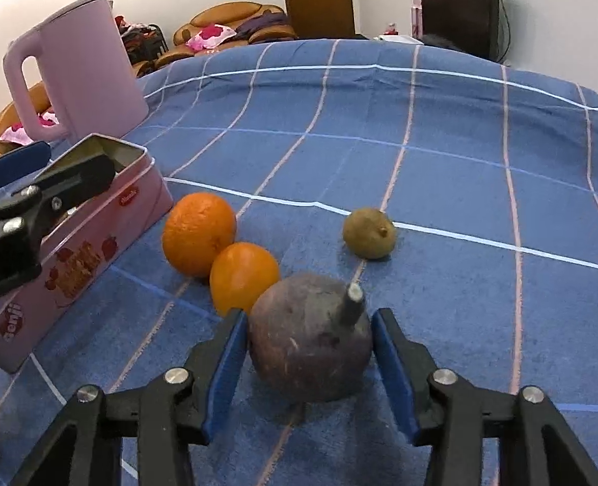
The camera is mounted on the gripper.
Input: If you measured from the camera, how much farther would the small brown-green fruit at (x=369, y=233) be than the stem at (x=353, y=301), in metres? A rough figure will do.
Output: The small brown-green fruit at (x=369, y=233) is farther by 0.07 meters.
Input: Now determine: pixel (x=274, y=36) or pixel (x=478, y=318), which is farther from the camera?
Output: Pixel (x=274, y=36).
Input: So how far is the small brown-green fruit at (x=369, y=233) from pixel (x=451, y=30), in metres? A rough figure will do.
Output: Close to 1.79 meters.
